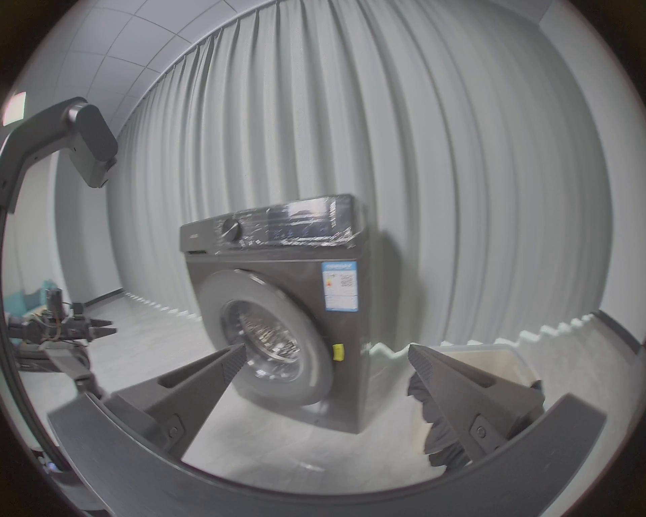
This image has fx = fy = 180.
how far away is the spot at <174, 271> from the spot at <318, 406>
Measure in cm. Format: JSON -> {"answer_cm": 174.2}
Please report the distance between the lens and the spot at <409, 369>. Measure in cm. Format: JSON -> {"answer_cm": 79.5}
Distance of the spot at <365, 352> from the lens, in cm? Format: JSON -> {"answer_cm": 43.4}
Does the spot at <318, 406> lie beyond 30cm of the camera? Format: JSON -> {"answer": true}
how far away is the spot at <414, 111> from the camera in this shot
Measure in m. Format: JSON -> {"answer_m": 0.666}
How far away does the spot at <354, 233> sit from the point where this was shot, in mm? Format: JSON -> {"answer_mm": 320}
